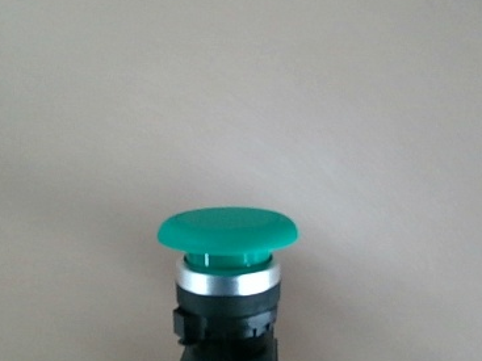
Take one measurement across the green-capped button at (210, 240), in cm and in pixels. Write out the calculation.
Actual size ≈ 3.9 cm
Edge pixels: (159, 240), (294, 240)
Size in pixels = 294 - 159 = 135 px
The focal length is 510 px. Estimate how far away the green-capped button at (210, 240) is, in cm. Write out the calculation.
Depth = focal length * actual size / size in pixels = 510 * 3.9 / 135 = 14.7 cm
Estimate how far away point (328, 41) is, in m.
0.306
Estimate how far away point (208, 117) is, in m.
0.308
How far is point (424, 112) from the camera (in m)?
0.306
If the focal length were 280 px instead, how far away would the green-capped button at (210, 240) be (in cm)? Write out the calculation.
Depth = focal length * actual size / size in pixels = 280 * 3.9 / 135 = 8.1 cm
